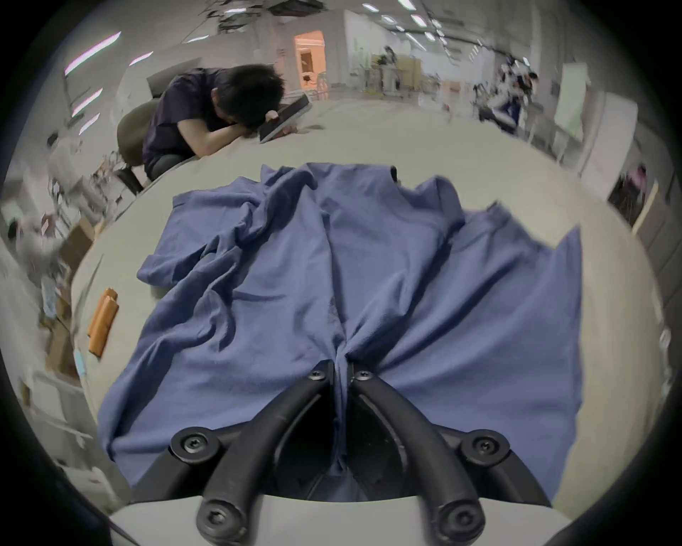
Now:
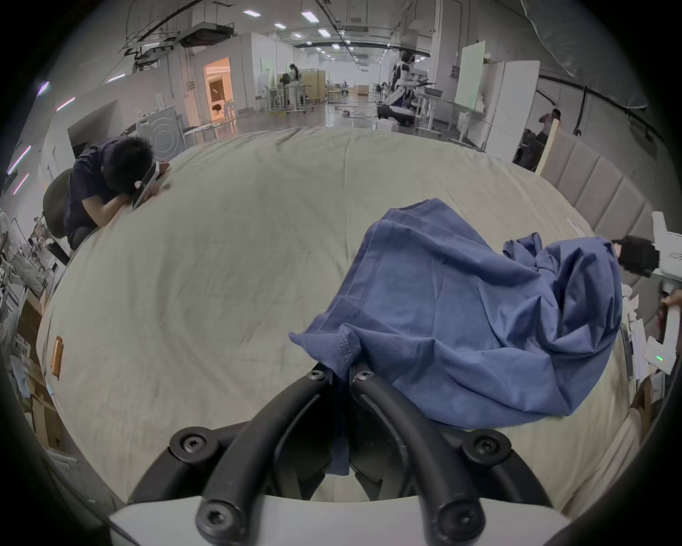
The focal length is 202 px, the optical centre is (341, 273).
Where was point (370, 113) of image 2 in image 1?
[467, 112]
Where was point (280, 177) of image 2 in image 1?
[496, 169]
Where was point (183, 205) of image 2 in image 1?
[377, 153]
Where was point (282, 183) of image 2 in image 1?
[506, 178]
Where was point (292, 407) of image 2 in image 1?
on the gripper
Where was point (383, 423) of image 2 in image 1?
on the gripper
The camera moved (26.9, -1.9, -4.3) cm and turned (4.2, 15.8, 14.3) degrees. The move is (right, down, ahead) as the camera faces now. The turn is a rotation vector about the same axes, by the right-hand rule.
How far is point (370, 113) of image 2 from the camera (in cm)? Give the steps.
Match in image 1: (467, 112)
Lens distortion: too large to triangulate
Depth by eye ≈ 359.9 cm
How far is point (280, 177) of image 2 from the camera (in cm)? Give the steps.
Match in image 1: (496, 169)
Lens distortion: too large to triangulate
Depth by eye ≈ 37.7 cm
